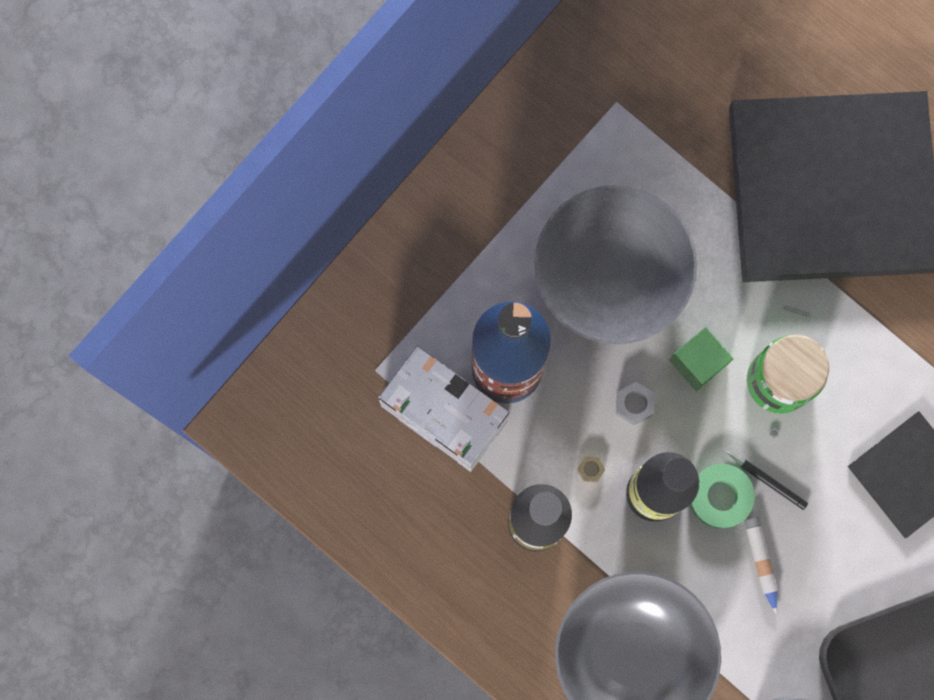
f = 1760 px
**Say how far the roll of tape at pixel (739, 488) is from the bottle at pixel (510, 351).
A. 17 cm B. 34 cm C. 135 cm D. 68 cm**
B

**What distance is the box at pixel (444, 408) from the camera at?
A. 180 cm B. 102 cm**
A

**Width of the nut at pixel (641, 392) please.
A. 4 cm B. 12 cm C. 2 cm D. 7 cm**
A

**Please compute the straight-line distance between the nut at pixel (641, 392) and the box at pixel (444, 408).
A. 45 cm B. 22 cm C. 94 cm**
B

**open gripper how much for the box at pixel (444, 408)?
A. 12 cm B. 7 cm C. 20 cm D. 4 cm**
B

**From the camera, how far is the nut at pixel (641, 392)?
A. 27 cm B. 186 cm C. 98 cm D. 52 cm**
B

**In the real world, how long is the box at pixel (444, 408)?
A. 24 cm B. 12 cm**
B

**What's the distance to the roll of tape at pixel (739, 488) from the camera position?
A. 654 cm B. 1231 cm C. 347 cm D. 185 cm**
D

